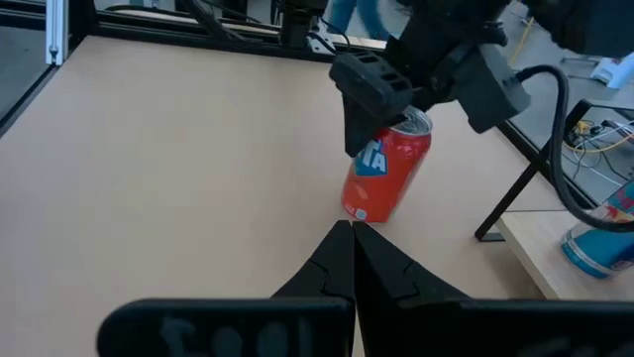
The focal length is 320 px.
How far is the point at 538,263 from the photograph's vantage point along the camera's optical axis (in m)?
0.310

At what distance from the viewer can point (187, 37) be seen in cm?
57.0

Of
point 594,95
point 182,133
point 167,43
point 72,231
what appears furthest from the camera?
point 594,95

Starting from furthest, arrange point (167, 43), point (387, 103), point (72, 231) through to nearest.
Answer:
point (167, 43)
point (72, 231)
point (387, 103)

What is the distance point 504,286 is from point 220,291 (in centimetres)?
27.9

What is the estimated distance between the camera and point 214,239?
0.968ft

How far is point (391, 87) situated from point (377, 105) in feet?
0.051

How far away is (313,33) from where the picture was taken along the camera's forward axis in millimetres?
686

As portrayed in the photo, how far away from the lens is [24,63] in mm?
440

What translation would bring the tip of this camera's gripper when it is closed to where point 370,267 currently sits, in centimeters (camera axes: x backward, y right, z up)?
(3.4, 0.1, -0.2)

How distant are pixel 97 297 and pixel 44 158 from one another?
18.8cm

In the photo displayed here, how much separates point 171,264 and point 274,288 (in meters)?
0.089

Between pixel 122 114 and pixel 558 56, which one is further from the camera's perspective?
pixel 558 56

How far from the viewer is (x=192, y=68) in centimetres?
52.7

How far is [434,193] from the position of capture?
0.424 m

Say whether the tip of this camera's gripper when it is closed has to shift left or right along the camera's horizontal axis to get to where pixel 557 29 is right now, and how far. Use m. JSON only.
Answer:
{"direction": "right", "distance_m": 0.134}

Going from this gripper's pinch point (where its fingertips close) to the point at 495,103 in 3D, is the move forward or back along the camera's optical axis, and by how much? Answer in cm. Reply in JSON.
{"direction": "forward", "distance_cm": 13.0}

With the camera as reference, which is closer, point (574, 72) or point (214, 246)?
point (214, 246)

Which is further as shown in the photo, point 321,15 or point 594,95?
point 594,95

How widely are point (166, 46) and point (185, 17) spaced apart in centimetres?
10.2

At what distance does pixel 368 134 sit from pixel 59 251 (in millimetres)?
275

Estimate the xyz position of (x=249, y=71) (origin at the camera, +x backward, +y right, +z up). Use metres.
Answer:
(-0.560, -0.130, 0.189)

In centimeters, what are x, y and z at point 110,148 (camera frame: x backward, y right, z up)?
(-36.1, -24.2, 3.6)

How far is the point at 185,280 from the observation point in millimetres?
259

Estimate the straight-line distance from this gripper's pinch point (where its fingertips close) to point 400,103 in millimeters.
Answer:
147

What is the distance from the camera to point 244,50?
604 millimetres

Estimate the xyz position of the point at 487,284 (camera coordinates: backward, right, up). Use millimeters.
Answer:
(-323, 167, -106)
